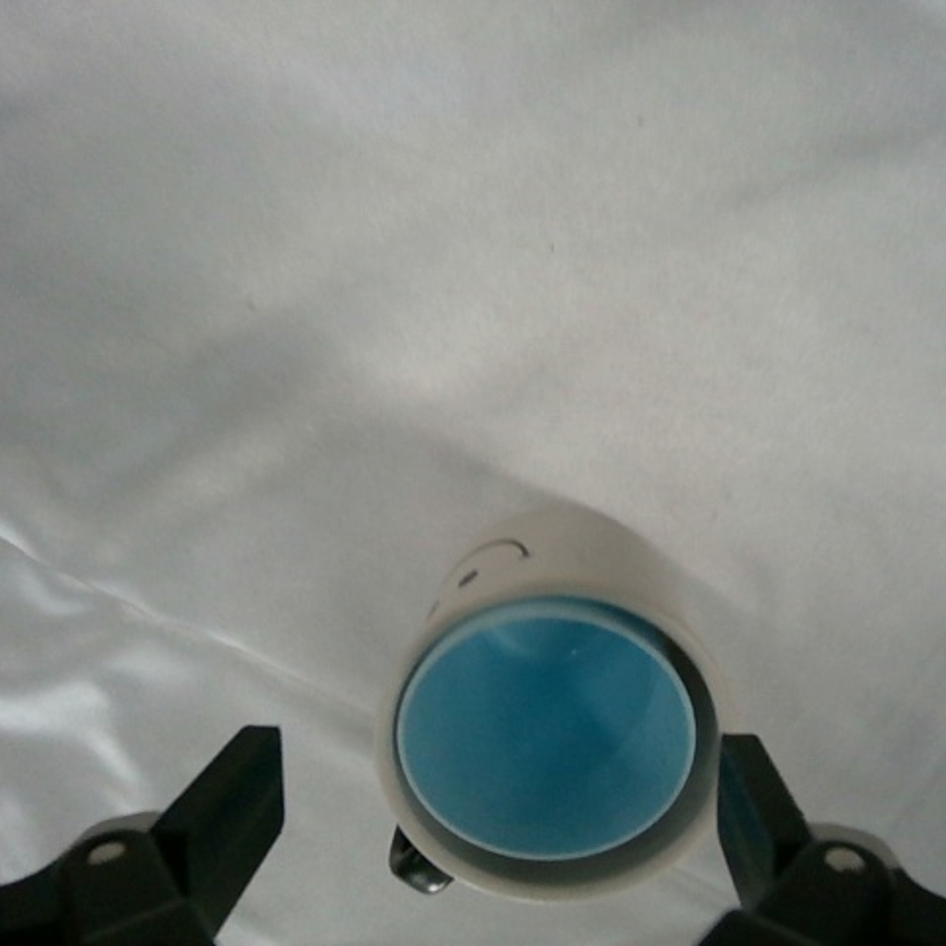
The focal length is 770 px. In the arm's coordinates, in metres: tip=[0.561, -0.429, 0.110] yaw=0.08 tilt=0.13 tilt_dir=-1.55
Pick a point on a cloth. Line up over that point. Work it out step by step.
Cloth: at (300, 290)
Going straight down, the gripper lands at: (523, 585)
Gap right in the image ≈ -0.070 m
Gap up in the image ≈ 0.105 m
Image right, in the arm's axes = (cos(yaw), sin(yaw)) = (cos(0.08), sin(0.08)) = (0.997, 0.080)
Image up, in the arm's axes = (-sin(yaw), cos(yaw)) = (-0.080, 0.997)
Move = gap right × image right + gap up × image up = -0.070 × (0.997, 0.080) + 0.105 × (-0.080, 0.997) = (-0.078, 0.099) m
Goal = tip + move = (0.561, -0.429) + (-0.078, 0.099) = (0.483, -0.330) m
Distance to move = √((-0.078)² + 0.099²) = 0.126 m
Lined up already (within 0.02 m)? 0.126 ≥ 0.02, so no
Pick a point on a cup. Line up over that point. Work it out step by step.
Cup: at (537, 698)
Going straight down, the gripper lands at: (523, 585)
Gap right in the image ≈ 0.005 m
Gap up in the image ≈ -0.032 m
Image right, in the arm's axes = (cos(yaw), sin(yaw)) = (cos(0.08), sin(0.08)) = (0.997, 0.080)
Image up, in the arm's axes = (-sin(yaw), cos(yaw)) = (-0.080, 0.997)
Move = gap right × image right + gap up × image up = 0.005 × (0.997, 0.080) + (-0.032) × (-0.080, 0.997) = (0.008, -0.032) m
Goal = tip + move = (0.561, -0.429) + (0.008, -0.032) = (0.569, -0.461) m
Distance to move = √(0.008² + (-0.032)²) = 0.033 m
Lined up already (within 0.02 m)? 0.033 ≥ 0.02, so no
